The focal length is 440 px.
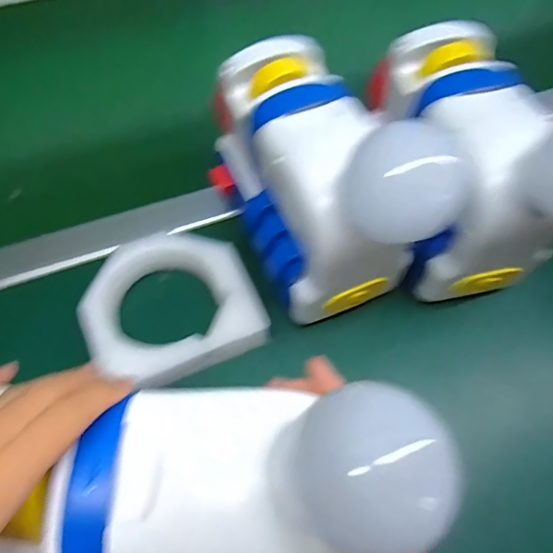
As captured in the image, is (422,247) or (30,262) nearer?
(422,247)

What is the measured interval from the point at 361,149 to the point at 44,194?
0.360m

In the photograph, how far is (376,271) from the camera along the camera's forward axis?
321 millimetres

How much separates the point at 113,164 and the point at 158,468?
1.212 feet

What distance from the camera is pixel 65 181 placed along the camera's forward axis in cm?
44.9

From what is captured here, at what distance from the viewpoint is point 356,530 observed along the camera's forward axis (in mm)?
144

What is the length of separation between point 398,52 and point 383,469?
317 mm

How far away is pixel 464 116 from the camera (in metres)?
0.303

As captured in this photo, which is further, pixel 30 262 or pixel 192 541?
pixel 30 262

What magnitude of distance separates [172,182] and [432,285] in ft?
1.007

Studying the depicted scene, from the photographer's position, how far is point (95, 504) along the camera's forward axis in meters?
0.184

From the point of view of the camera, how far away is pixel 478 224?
11.46 inches

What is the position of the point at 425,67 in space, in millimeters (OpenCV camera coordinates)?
(115, -160, 336)

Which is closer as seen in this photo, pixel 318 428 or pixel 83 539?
pixel 318 428

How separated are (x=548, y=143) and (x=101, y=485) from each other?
284 millimetres

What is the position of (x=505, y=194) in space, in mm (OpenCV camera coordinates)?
(142, -51, 271)

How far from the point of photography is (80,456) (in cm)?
19.1

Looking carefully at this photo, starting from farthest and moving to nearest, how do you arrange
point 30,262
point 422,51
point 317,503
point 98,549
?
point 30,262
point 422,51
point 98,549
point 317,503

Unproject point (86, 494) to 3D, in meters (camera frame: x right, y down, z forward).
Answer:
(-0.081, 0.092, 0.185)

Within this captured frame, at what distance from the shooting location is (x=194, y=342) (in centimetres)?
32.4

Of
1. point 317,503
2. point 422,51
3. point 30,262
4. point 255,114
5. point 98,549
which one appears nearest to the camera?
point 317,503

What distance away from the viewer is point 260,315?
13.07 inches

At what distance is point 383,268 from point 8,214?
37.1 cm
